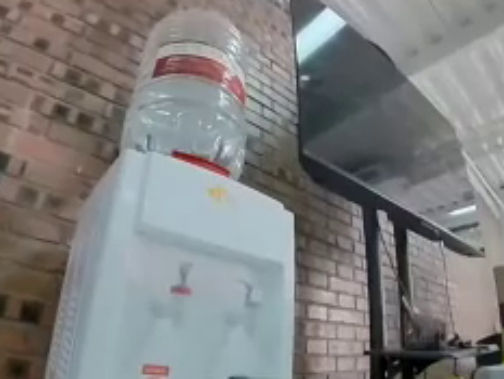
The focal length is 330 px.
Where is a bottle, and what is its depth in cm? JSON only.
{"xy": [189, 102], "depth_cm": 57.9}
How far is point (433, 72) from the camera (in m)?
2.889
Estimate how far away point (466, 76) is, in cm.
287.3
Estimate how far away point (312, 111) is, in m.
0.759
